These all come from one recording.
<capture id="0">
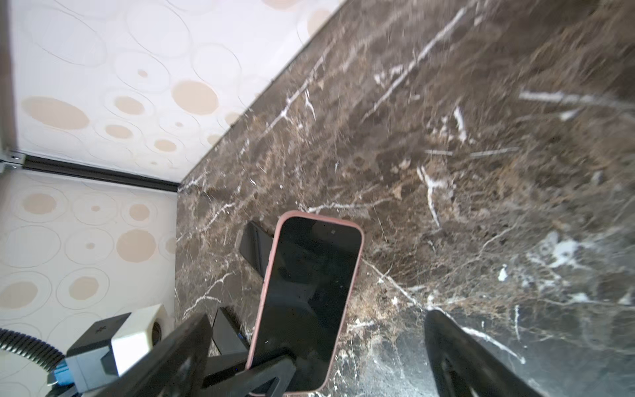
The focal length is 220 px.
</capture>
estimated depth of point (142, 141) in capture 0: 26.2 in
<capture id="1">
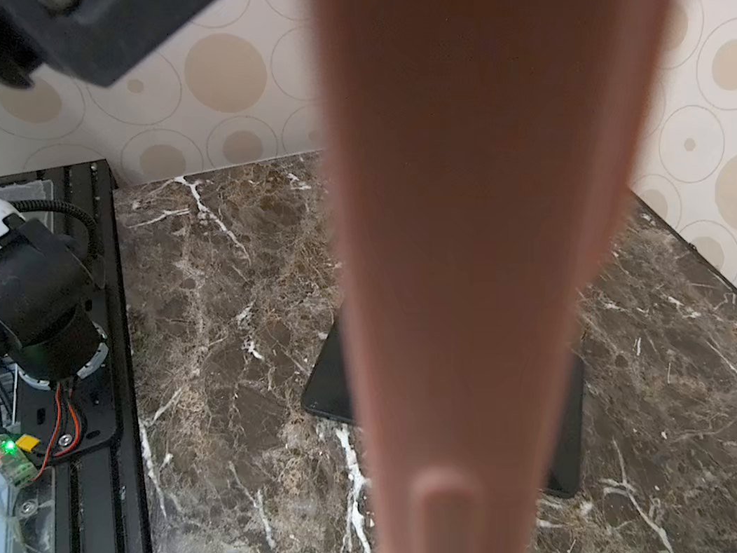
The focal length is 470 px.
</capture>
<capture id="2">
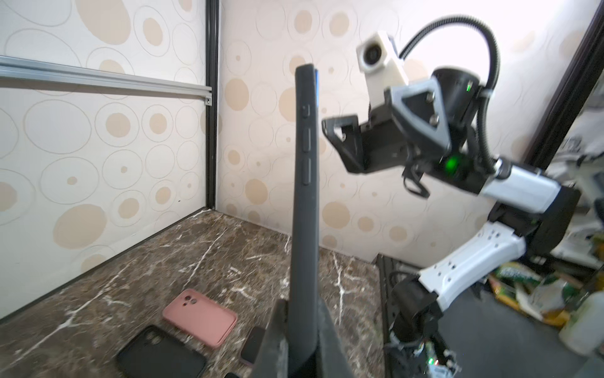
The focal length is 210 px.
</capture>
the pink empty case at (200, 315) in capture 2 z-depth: 18.2 in
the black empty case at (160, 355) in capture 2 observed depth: 15.2 in
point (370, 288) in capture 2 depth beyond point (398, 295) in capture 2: 6.6 in
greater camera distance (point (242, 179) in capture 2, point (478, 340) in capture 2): point (242, 179) in capture 2
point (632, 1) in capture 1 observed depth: 1.1 in
